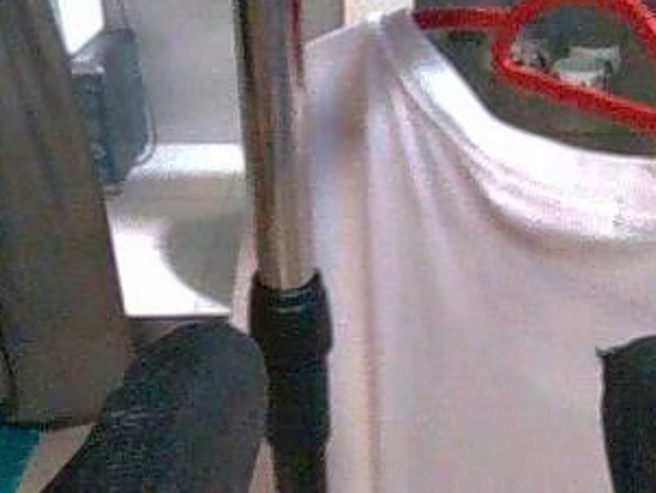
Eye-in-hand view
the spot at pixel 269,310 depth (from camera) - 0.35 metres.
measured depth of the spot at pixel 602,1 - 0.29 metres.
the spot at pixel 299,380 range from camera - 0.37 metres.
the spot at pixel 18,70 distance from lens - 1.15 metres.
